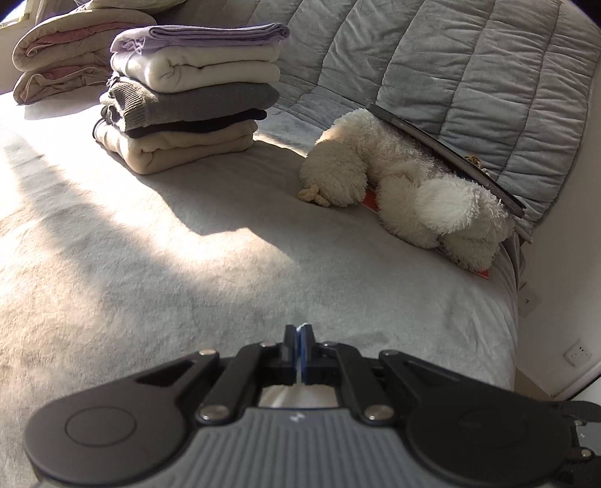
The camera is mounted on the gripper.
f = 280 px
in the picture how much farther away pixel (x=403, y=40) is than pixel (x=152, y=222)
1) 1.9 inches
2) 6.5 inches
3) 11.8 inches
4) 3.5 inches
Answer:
2
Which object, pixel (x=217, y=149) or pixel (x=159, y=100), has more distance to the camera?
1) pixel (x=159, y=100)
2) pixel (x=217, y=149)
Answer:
2
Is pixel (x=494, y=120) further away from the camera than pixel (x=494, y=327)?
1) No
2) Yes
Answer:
2
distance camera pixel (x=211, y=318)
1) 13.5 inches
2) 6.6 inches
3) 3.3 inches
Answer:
2
